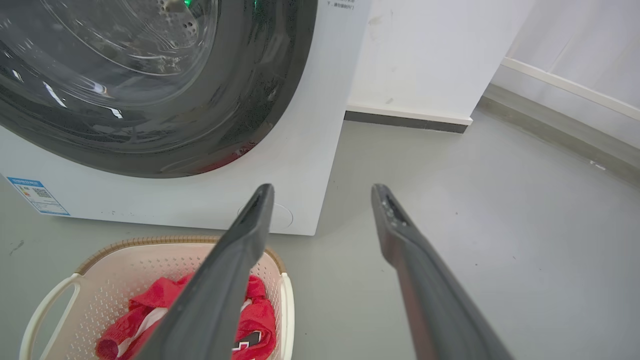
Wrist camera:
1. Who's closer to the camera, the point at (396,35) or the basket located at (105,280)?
basket located at (105,280)
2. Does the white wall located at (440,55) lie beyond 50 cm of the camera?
yes
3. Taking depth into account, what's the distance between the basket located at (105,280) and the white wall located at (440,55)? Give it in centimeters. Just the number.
112.0
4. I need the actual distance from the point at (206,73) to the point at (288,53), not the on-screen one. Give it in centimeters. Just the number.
11.7
